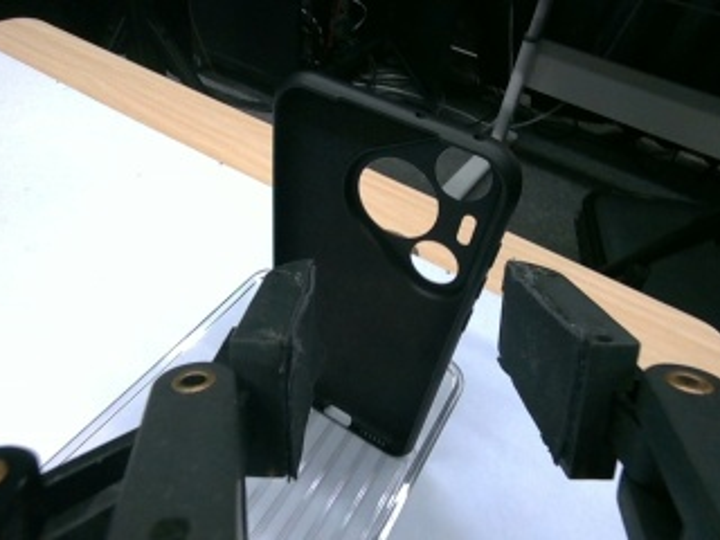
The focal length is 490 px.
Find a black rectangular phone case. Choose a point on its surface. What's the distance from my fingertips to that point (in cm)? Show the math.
Where the fingertips would meet: pixel (406, 297), depth ≈ 11.2 cm
Black rectangular phone case: pixel (394, 309), depth ≈ 17.9 cm
Forward = object depth - fingertip depth = 17.9 - 11.2 = 6.7 cm
Right of the fingertips ≈ 0.1 cm
Down from the fingertips ≈ 0.8 cm
Distance = √(forward² + right² + down²) = √(6.7² + 0.1² + 0.8²) = 6.7 cm
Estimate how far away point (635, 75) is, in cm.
136.4
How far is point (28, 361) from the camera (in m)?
0.251
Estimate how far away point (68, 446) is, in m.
0.223
